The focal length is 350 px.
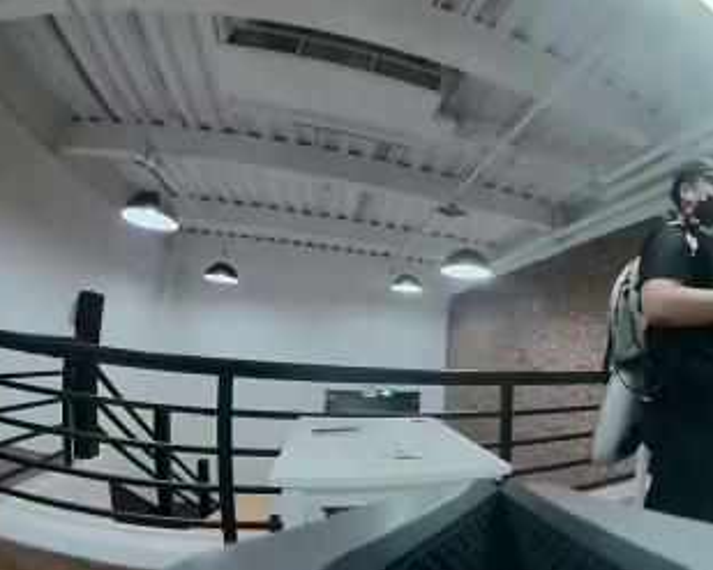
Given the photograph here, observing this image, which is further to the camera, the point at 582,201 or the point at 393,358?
the point at 393,358

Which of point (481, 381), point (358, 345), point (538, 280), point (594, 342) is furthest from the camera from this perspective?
point (358, 345)

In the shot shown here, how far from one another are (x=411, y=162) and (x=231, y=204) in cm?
299.3

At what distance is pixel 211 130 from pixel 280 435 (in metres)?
4.826

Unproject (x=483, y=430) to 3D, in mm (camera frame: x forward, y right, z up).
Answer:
(4946, 1872, -2318)

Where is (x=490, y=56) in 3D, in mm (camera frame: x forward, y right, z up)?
(1709, 658, 1330)

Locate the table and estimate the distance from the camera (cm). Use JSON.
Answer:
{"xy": [374, 458], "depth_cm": 91.8}

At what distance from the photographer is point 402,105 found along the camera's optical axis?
7.332ft

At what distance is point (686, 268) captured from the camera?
2.316ft

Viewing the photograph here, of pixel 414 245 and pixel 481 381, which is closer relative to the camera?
pixel 481 381

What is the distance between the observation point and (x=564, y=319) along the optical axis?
3.401 metres

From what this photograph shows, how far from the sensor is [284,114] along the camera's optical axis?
2.573 m

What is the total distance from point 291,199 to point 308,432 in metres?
4.286

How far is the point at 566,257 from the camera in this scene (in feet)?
11.442

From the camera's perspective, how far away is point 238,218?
5372mm

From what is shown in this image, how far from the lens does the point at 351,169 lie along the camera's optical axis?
11.645 ft

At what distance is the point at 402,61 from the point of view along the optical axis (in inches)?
83.14

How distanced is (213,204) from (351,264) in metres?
2.508
